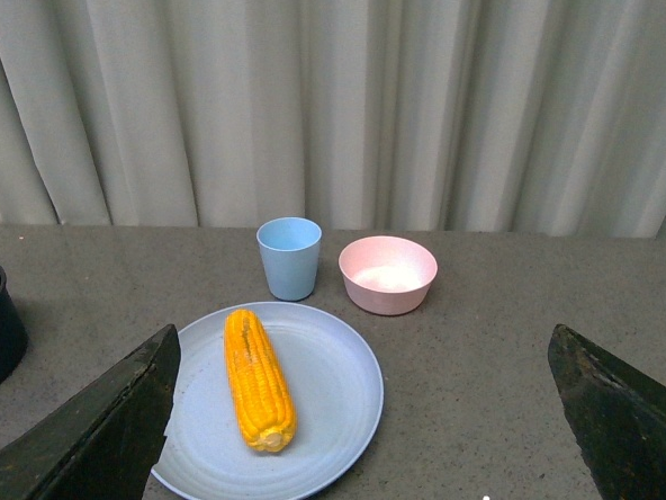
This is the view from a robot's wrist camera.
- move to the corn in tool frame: 6 cm left, 23 cm down, 18 cm forward.
